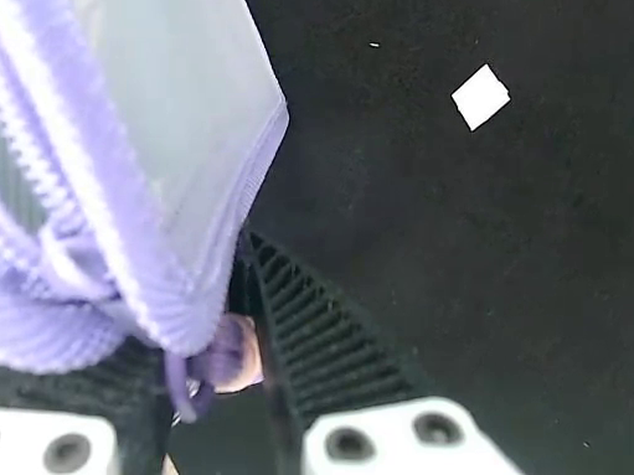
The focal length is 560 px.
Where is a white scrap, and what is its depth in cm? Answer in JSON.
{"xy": [479, 97], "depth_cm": 27.3}
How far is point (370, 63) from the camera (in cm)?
26.5
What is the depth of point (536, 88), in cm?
27.4
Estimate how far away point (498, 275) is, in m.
0.289
